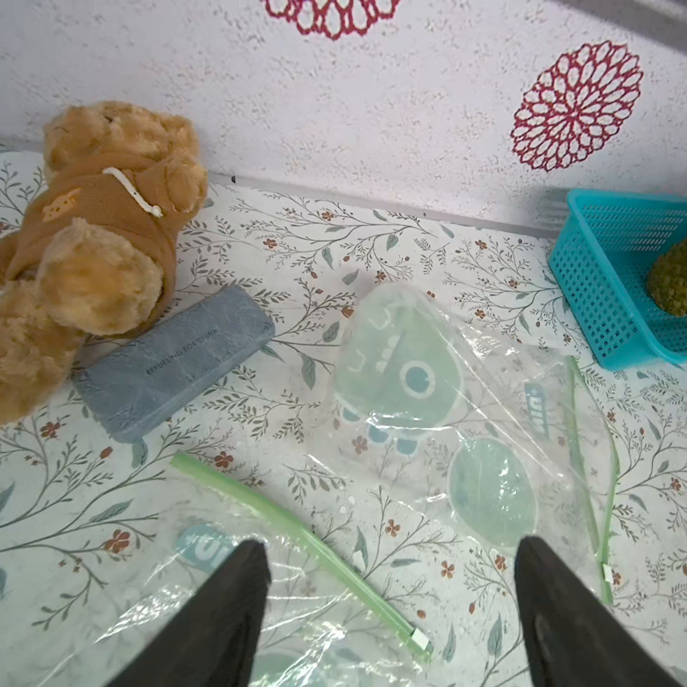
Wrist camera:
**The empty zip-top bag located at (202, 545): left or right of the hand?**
left

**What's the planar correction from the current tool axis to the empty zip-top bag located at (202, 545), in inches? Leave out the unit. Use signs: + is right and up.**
[-6.4, -7.7]

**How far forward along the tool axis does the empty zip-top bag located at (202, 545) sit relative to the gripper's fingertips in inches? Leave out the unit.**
5.9

